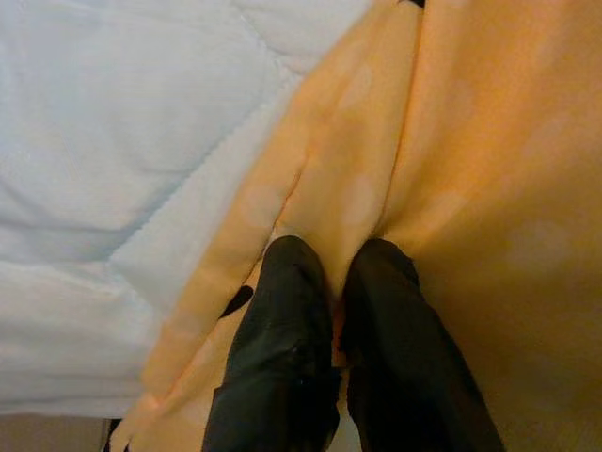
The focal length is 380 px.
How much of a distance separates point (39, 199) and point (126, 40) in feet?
0.174

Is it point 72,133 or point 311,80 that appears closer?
point 311,80

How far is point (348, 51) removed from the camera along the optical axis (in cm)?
8.4

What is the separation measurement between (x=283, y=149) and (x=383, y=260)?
0.120 feet

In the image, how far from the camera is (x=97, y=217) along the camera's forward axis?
11.1cm

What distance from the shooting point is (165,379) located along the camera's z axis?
11.6cm

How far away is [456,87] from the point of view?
7.9cm

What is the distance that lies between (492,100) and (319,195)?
1.63 inches

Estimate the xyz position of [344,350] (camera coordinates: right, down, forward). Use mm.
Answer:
(10, 27, 81)

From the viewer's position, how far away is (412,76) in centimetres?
7.9

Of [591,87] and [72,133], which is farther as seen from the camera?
[72,133]

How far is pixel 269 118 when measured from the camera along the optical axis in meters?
0.098

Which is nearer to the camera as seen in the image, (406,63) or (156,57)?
(406,63)

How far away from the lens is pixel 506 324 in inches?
3.24

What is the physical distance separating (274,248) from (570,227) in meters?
0.062

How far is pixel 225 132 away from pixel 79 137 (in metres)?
0.045

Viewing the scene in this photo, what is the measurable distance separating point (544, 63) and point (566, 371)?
0.061m

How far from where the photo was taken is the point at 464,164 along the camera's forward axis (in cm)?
8.3

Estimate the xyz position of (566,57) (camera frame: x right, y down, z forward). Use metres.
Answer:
(0.050, -0.031, 0.071)

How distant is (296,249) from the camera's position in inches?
3.35

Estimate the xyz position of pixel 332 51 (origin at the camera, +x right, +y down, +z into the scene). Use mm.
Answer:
(7, -40, 87)
